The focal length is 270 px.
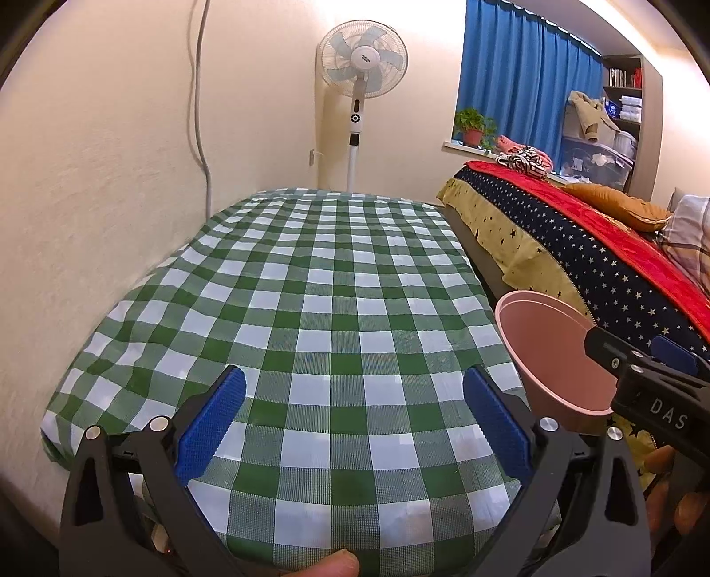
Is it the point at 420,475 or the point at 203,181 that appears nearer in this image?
the point at 420,475

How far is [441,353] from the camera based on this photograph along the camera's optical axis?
0.258 metres

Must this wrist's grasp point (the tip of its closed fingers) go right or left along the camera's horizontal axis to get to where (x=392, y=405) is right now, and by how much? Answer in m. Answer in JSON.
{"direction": "right", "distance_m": 0.030}

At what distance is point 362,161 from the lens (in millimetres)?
1543

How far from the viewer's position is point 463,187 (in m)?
1.062

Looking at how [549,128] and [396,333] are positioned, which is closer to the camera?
[396,333]

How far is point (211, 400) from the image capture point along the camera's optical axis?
78 millimetres

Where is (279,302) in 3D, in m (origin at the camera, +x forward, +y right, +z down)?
(0.304, -0.086, 0.014)

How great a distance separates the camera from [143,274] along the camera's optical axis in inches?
11.82

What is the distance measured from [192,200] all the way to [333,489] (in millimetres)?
470

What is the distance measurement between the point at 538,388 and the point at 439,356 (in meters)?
0.122

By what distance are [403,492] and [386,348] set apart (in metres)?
0.142

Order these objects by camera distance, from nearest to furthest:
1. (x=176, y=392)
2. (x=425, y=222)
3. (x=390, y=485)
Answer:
(x=390, y=485) < (x=176, y=392) < (x=425, y=222)

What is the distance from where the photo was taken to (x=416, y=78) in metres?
1.227

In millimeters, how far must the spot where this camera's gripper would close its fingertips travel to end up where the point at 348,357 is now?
120

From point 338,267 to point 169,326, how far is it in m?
0.233

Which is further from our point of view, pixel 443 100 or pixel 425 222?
pixel 443 100

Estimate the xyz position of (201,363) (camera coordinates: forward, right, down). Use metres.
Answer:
(0.209, -0.136, 0.065)

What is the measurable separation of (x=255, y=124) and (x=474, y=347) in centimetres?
69.2

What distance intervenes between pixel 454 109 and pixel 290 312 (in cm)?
167.8

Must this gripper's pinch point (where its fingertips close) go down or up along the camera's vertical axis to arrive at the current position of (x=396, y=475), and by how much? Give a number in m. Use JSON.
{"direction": "down", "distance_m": 0.089}

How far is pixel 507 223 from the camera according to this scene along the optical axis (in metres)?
0.693

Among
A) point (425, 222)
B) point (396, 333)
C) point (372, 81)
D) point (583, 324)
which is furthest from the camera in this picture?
point (372, 81)

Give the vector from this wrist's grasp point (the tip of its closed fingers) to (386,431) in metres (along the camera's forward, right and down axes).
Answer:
(0.054, 0.024, 0.071)

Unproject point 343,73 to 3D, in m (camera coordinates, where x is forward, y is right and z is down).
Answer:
(1.008, -0.056, -1.044)

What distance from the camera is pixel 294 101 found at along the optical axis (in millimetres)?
823

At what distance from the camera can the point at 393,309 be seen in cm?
31.3
